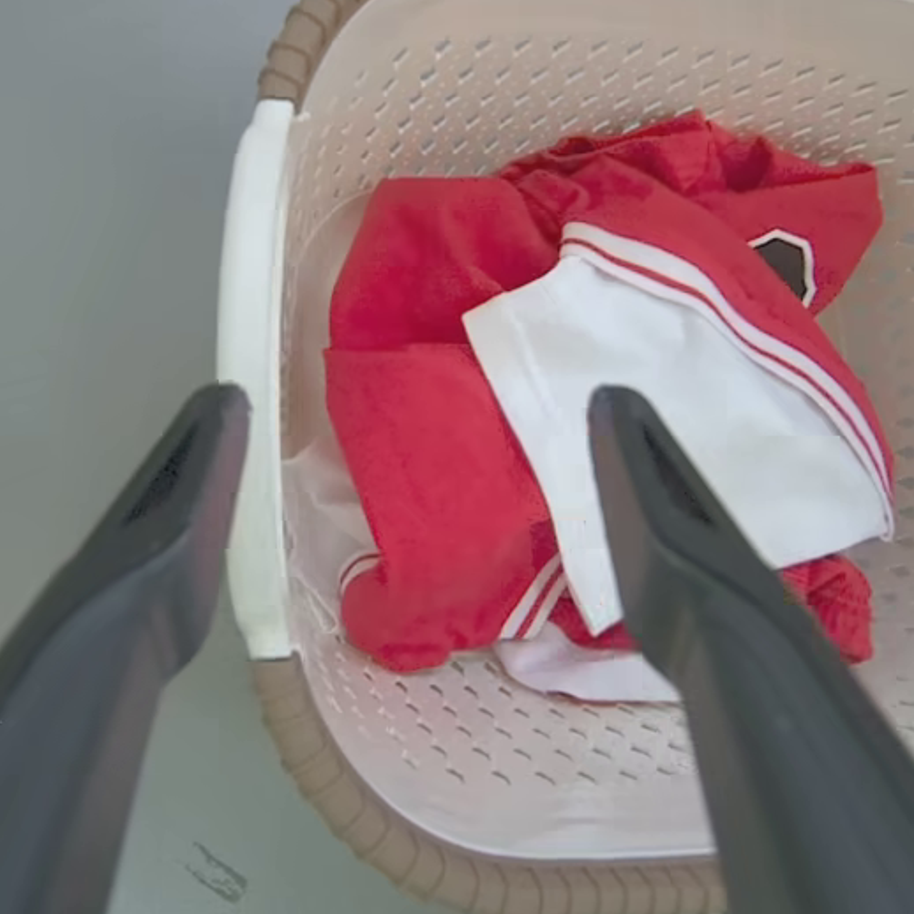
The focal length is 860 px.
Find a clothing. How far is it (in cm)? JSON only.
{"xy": [636, 263], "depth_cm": 23.1}
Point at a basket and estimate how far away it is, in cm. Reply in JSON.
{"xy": [509, 25], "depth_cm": 21.0}
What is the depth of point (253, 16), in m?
0.32
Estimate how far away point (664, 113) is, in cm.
24.6
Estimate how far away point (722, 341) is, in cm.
23.3
